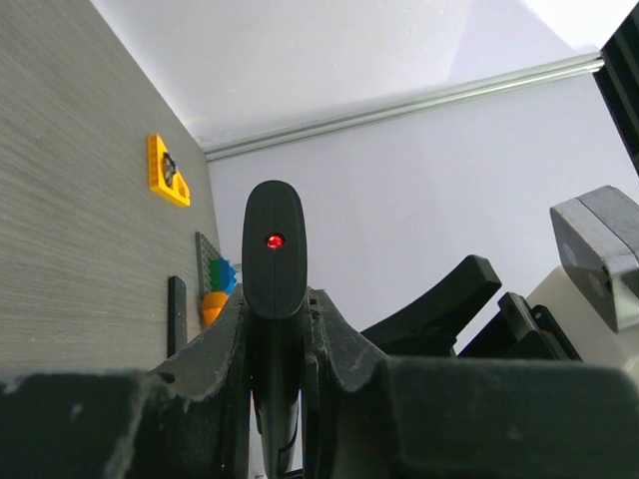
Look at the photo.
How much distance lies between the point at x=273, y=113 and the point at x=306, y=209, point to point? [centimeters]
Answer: 22.7 centimeters.
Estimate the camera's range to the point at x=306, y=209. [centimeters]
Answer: 99.8 centimeters.
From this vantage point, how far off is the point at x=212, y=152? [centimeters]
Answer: 102.7 centimeters.
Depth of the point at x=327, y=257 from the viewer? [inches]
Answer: 38.0 inches.
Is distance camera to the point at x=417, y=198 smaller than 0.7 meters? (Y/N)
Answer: N.
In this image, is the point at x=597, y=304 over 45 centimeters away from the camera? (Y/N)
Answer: N.
